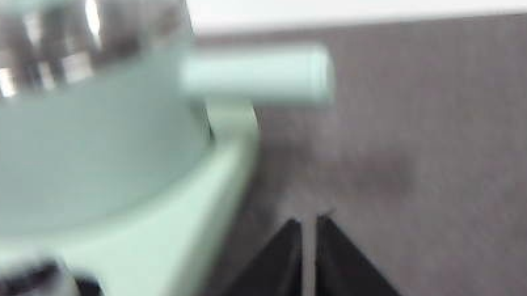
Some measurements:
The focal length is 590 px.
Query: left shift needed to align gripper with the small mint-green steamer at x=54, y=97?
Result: yep
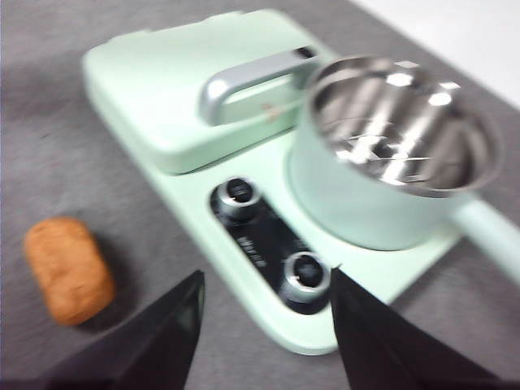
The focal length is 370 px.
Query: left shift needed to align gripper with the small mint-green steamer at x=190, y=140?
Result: yep
